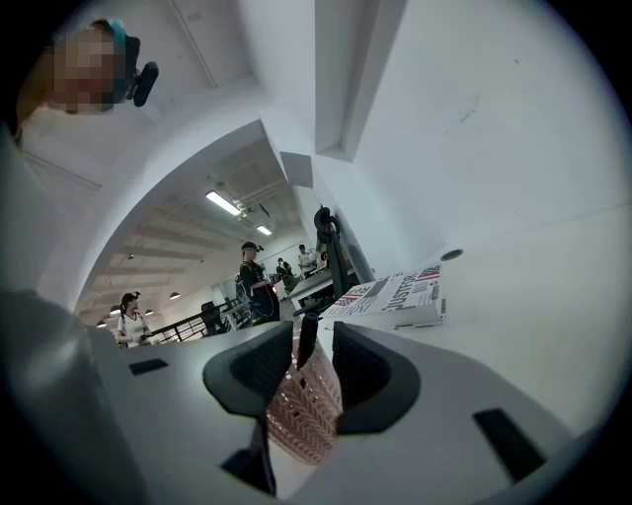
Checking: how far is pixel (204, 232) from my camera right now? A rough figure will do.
399 centimeters

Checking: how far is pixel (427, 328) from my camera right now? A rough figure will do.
17 centimeters

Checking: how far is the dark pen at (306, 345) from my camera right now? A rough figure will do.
10 centimeters

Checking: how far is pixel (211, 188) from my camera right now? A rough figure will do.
247 centimeters

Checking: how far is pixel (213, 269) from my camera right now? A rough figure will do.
462 centimeters

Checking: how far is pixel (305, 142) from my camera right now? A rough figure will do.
80 centimeters

